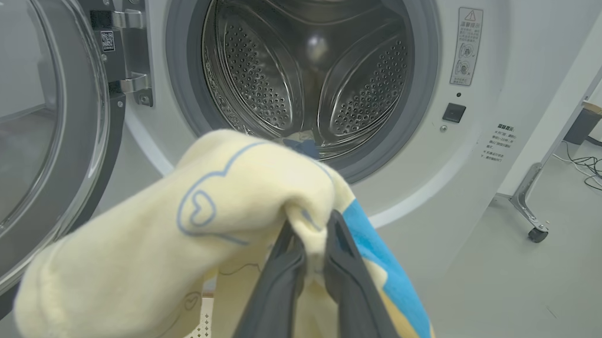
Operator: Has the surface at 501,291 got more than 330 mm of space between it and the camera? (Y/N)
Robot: Y
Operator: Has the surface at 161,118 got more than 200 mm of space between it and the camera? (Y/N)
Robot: Y
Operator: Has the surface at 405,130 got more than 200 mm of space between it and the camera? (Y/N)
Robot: Y
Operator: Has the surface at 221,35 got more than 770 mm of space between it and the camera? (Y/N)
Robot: N
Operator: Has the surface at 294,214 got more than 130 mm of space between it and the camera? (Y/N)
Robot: N
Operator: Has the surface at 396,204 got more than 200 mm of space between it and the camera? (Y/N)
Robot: Y
